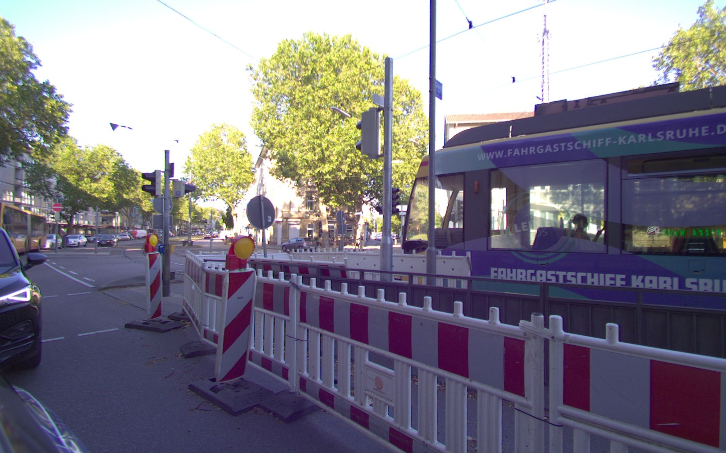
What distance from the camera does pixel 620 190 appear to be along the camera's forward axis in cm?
513

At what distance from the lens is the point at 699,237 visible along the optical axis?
15.4 feet

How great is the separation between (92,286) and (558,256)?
12.1 m

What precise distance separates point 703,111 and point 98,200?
75.4 meters

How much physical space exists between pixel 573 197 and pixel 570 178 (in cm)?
27

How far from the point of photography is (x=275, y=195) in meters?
54.7

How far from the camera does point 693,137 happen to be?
4723mm

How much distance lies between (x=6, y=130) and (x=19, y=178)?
4044 cm

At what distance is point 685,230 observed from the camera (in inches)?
187

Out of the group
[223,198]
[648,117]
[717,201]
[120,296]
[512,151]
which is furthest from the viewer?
[223,198]

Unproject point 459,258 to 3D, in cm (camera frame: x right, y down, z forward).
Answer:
(144, 46, 582)

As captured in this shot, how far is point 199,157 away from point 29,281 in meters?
60.2

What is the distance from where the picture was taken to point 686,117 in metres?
4.76

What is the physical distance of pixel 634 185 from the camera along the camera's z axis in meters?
5.02

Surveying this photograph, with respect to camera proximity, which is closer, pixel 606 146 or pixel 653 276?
pixel 653 276

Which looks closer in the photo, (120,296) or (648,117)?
(648,117)

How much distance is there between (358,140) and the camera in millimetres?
5121

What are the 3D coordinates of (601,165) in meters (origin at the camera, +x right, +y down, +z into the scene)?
(3.19, -0.79, 5.24)

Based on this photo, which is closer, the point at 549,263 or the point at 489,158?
the point at 549,263

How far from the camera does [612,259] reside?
5.16 metres

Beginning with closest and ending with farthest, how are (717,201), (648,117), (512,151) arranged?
(717,201), (648,117), (512,151)

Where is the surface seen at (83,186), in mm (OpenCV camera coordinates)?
(-44404, -6232, 62121)

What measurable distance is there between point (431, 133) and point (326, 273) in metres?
2.23
